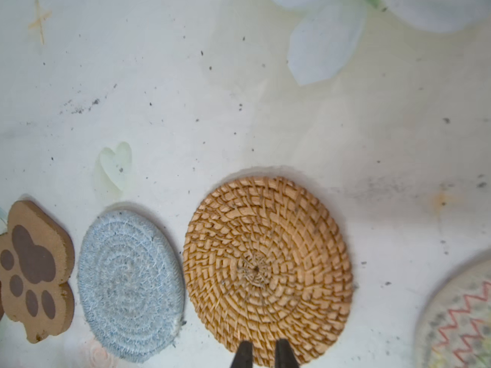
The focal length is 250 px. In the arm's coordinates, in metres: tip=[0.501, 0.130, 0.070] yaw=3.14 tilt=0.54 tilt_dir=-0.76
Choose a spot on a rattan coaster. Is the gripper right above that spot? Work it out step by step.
Rattan coaster: pixel (268, 277)
Going straight down, the gripper lands at: (296, 297)
Error right in the picture ≈ -0.018 m
Error up in the picture ≈ 0.008 m
Picture right, in the arm's axes = (cos(yaw), sin(yaw)) = (cos(3.14), sin(3.14)) = (-1.000, 0.002)
Picture up, in the arm's axes = (-sin(yaw), cos(yaw)) = (-0.002, -1.000)
Move = error right × picture right + error up × picture up = -0.018 × (-1.000, 0.002) + 0.008 × (-0.002, -1.000) = (0.018, -0.008) m
New position = tip + move = (0.501, 0.130) + (0.018, -0.008) = (0.519, 0.122) m
Length of the move = √(0.018² + (-0.008)²) = 0.01970 m
Lined up (within 0.02 m)? 0.01970 < 0.02, so yes
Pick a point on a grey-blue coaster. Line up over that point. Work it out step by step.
Grey-blue coaster: pixel (130, 270)
Going straight down, the gripper lands at: (296, 297)
Error right in the picture ≈ -0.126 m
Error up in the picture ≈ -0.001 m
Picture right, in the arm's axes = (cos(yaw), sin(yaw)) = (cos(3.14), sin(3.14)) = (-1.000, 0.002)
Picture up, in the arm's axes = (-sin(yaw), cos(yaw)) = (-0.002, -1.000)
Move = error right × picture right + error up × picture up = -0.126 × (-1.000, 0.002) + (-0.001) × (-0.002, -1.000) = (0.126, 0.001) m
New position = tip + move = (0.501, 0.130) + (0.126, 0.001) = (0.627, 0.131) m
Length of the move = √(0.126² + 0.001²) = 0.126 m
Already lined up (within 0.02 m)? 0.126 ≥ 0.02, so no
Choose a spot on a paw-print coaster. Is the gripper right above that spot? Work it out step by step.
Paw-print coaster: pixel (34, 250)
Going straight down, the gripper lands at: (296, 297)
Error right in the picture ≈ -0.244 m
Error up in the picture ≈ 0.003 m
Picture right, in the arm's axes = (cos(yaw), sin(yaw)) = (cos(3.14), sin(3.14)) = (-1.000, 0.002)
Picture up, in the arm's axes = (-sin(yaw), cos(yaw)) = (-0.002, -1.000)
Move = error right × picture right + error up × picture up = -0.244 × (-1.000, 0.002) + 0.003 × (-0.002, -1.000) = (0.244, -0.003) m
New position = tip + move = (0.501, 0.130) + (0.244, -0.003) = (0.745, 0.127) m
Length of the move = √(0.244² + (-0.003)²) = 0.244 m
Lined up (within 0.02 m)? 0.244 ≥ 0.02, so no
